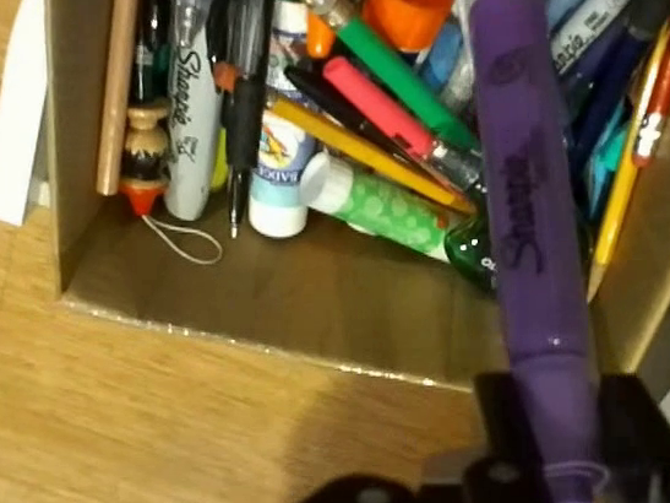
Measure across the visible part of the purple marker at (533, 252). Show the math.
True size ≈ 1.6 cm
Edges: (493, 257), (578, 247)
Apparent size = √((578 - 493)² + (257 - 247)²) = 86 px
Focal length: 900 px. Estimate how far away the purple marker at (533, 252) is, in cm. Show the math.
Depth = focal length × true size / apparent size = 900 × 1.6 / 86 = 16.7 cm
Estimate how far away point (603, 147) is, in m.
0.32
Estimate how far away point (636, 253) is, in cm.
30.8
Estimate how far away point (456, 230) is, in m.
0.33
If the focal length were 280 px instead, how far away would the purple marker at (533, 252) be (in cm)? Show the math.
Depth = focal length × true size / apparent size = 280 × 1.6 / 86 = 5.2 cm
